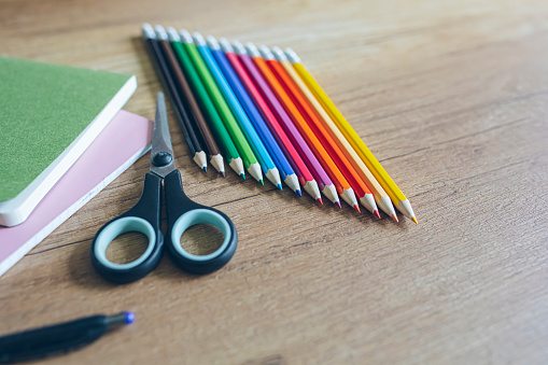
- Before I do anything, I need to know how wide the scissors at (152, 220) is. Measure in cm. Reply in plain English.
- 7.4 cm or so.
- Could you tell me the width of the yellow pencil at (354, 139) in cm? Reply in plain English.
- Roughly 0.7 cm.
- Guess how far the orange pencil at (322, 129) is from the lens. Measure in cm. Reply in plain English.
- Close to 47.4 cm.
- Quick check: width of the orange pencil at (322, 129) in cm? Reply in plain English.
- It measures about 0.7 cm.
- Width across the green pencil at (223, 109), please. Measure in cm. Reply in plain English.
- My estimate is 0.7 cm.
